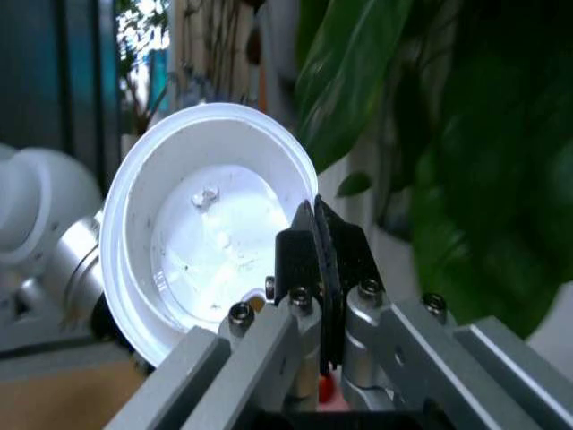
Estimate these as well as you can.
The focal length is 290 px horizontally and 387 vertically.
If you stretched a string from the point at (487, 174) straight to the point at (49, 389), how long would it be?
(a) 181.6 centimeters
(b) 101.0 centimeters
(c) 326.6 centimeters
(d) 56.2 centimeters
b
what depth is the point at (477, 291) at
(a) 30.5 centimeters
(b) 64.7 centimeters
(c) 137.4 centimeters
a
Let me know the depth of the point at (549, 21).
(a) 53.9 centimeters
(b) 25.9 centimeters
b
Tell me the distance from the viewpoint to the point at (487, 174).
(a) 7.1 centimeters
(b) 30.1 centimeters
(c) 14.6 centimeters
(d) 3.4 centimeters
b
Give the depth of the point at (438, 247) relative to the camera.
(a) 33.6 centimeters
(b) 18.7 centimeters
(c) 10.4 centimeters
a
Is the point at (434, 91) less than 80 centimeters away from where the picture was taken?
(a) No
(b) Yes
b
